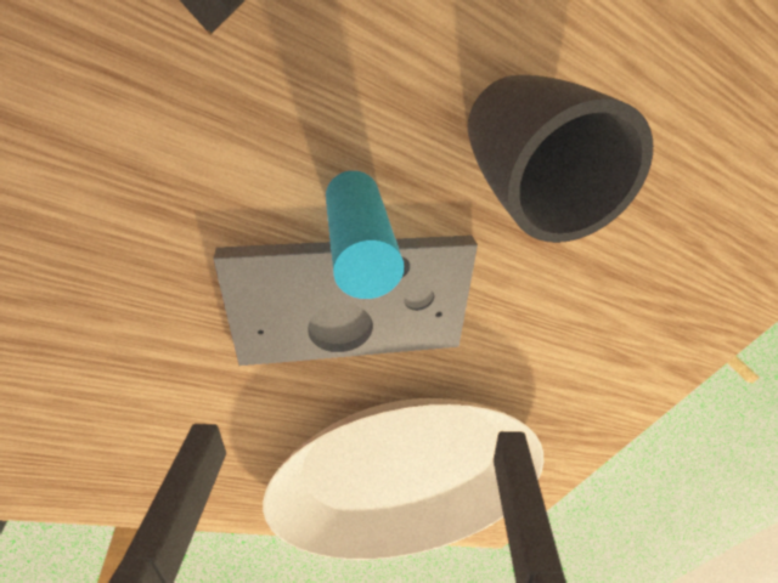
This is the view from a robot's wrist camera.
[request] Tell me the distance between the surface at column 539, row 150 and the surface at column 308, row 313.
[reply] 0.177 meters
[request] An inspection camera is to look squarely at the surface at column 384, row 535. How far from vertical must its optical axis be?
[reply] 43°
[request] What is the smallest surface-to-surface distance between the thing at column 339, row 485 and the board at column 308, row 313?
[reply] 0.044 meters
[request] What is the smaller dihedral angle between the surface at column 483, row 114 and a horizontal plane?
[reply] 82°
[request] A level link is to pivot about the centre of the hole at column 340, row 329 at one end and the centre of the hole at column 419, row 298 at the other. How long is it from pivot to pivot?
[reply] 0.059 meters
